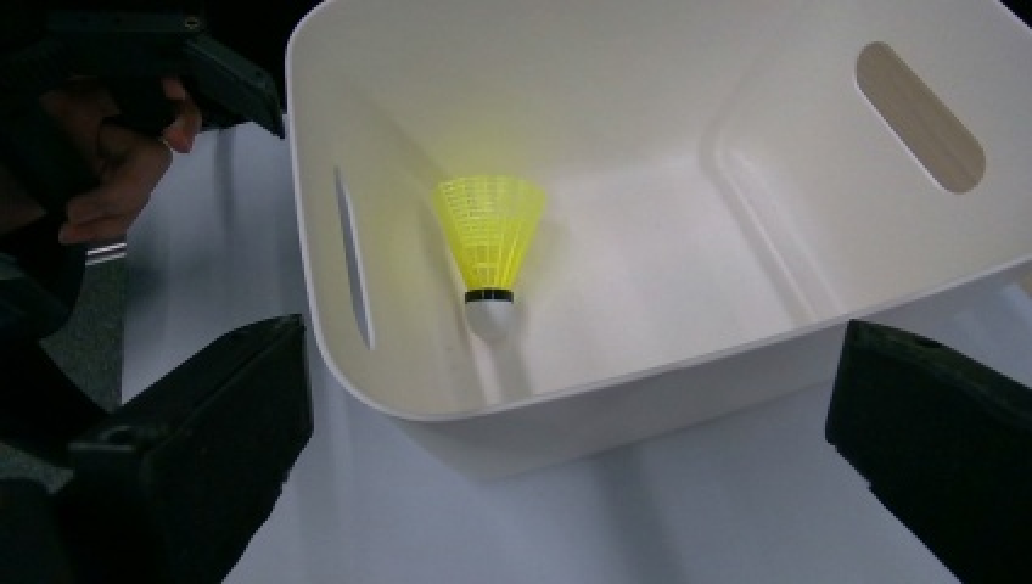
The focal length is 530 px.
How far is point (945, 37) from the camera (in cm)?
21.4
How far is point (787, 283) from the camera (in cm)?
30.0
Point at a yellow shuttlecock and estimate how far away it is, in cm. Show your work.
Position in the image: (488, 249)
Opposite edges: (489, 176), (489, 339)
Size in the image = 339 - 176 = 163 px
Real size ≈ 8.5 cm
Distance from the camera = focal length * real size / size in the image = 530 * 8.5 / 163 = 27.6 cm
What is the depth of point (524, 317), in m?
0.30
